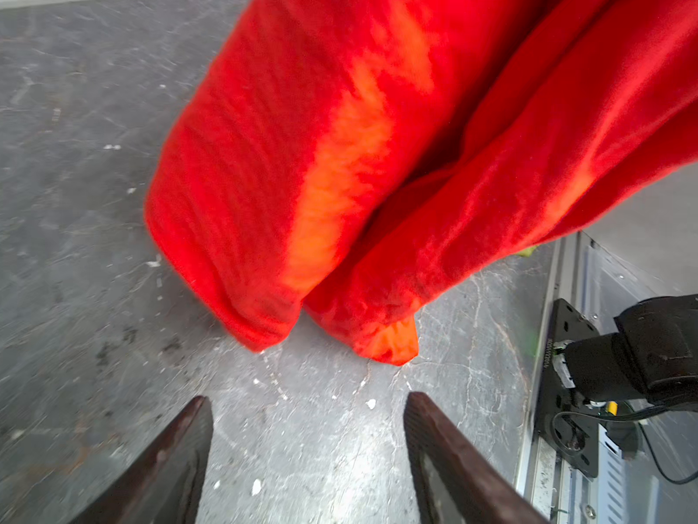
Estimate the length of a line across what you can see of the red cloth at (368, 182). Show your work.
Real size ≈ 17.4 cm
Edges: (153, 182), (649, 182)
Size in pixels = 649 - 153 = 496 px
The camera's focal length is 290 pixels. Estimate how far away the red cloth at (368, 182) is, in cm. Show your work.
Distance from the camera = focal length * real size / size in pixels = 290 * 17.4 / 496 = 10.2 cm
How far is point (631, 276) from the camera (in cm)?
53.2
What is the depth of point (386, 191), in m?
0.11
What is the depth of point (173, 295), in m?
0.25
